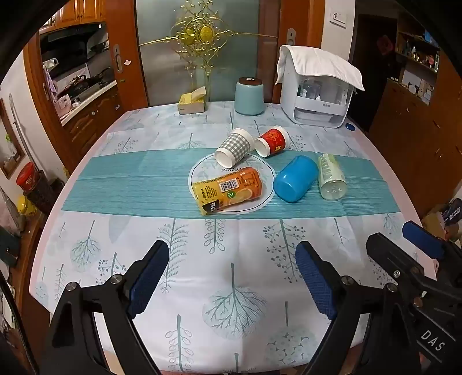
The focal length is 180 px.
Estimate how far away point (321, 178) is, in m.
0.36
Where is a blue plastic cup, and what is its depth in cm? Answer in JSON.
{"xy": [297, 176], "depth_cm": 34.3}
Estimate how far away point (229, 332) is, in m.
0.21
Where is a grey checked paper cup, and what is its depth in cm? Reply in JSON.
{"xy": [239, 143], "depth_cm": 40.6}
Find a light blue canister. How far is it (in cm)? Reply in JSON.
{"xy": [249, 103], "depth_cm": 58.8}
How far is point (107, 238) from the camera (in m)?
0.30
